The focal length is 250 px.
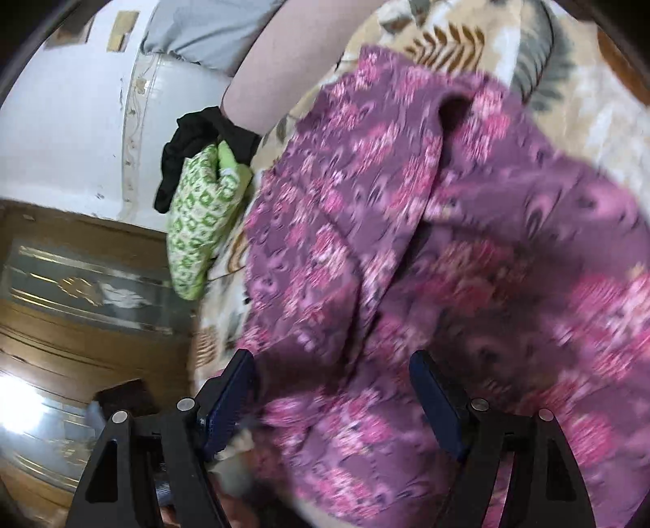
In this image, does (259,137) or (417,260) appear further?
(259,137)

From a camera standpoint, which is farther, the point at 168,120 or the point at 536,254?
the point at 168,120

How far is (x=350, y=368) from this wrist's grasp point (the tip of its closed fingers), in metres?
0.07

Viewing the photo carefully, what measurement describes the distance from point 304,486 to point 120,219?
4.848 ft

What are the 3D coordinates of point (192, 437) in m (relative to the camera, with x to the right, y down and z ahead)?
(-0.043, 0.048, 0.061)

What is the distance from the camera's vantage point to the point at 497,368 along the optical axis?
0.10 m

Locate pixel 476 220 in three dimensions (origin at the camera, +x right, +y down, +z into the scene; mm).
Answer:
(85, -38, 122)

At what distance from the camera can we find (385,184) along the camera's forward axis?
0.17 metres

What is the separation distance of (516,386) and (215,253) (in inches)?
29.65

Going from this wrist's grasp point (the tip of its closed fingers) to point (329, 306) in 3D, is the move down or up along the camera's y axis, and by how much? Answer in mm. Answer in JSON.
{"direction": "up", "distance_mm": 24}

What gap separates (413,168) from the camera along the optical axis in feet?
0.47

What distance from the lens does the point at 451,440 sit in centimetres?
6.5

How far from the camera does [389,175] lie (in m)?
0.17

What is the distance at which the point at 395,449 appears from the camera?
0.466ft

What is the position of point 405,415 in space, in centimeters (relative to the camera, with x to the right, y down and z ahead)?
(5.2, 8.5, 14.6)

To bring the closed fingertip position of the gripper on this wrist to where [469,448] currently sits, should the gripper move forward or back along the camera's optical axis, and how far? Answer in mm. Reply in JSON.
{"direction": "back", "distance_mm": 74}

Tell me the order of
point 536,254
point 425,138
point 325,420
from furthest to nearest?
1. point 325,420
2. point 425,138
3. point 536,254

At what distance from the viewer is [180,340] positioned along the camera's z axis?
111.7 cm

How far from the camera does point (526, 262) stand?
0.321 feet

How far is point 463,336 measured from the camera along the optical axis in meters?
0.12

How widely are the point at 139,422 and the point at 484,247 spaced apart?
0.18 m

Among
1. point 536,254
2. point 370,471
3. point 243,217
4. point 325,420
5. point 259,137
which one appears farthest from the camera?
point 243,217

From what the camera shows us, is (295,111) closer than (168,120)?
Yes

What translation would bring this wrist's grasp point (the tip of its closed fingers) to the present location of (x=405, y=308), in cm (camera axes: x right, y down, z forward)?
(5.2, -2.2, 3.6)

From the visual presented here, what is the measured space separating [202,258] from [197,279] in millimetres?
89

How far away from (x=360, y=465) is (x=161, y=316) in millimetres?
1268

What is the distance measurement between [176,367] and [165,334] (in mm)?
177
